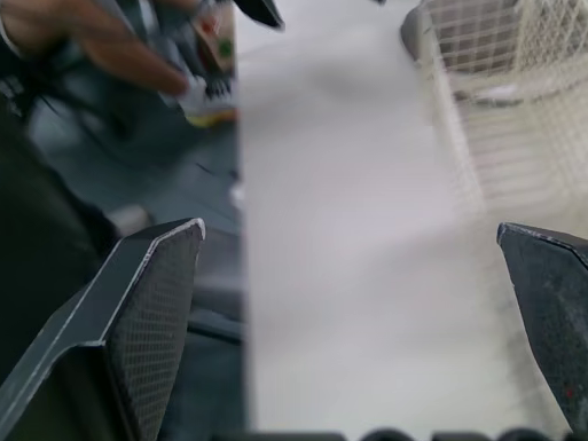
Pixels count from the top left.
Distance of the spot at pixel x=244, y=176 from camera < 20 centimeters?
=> No
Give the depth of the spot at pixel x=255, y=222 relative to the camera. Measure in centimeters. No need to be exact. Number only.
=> 34
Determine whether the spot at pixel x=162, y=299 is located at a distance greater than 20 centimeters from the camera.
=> No
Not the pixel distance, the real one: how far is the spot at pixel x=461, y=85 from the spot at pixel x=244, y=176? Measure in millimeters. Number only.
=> 188
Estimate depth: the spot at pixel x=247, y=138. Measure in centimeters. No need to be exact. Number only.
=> 38
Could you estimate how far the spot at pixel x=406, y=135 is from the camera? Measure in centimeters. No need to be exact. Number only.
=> 34
